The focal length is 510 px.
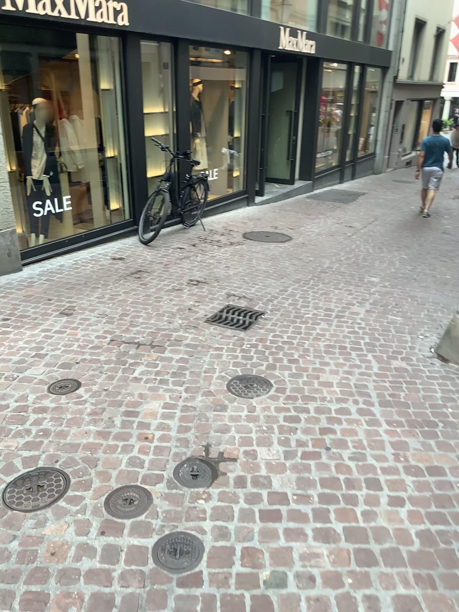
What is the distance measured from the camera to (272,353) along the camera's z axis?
145 inches

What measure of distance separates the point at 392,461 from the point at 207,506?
3.10ft

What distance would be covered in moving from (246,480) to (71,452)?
89 centimetres

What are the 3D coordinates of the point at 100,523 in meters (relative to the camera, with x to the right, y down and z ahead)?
(-0.53, 0.93, 2.12)

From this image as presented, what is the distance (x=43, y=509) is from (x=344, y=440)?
1.50 meters

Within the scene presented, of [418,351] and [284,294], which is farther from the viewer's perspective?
[284,294]

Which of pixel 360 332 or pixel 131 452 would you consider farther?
pixel 360 332

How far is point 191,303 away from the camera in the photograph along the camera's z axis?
4.63 metres

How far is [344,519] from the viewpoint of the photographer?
7.05ft

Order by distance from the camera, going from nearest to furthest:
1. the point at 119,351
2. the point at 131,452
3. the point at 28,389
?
the point at 131,452 < the point at 28,389 < the point at 119,351

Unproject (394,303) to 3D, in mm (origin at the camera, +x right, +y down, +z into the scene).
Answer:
(1517, 39, 4648)

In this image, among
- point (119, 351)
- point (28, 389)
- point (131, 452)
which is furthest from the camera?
point (119, 351)

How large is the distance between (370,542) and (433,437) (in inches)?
34.3

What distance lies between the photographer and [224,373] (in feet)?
11.1

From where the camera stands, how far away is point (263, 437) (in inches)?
106

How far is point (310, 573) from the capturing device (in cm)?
189

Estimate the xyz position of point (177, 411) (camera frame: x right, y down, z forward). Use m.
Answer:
(-0.30, 0.65, 2.94)

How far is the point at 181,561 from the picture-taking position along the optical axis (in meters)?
1.94

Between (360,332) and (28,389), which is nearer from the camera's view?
(28,389)

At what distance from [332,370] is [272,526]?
149 cm

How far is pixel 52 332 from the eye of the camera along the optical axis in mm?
3939

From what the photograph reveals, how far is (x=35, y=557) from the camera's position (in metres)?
1.94

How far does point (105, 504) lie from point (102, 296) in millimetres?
2748
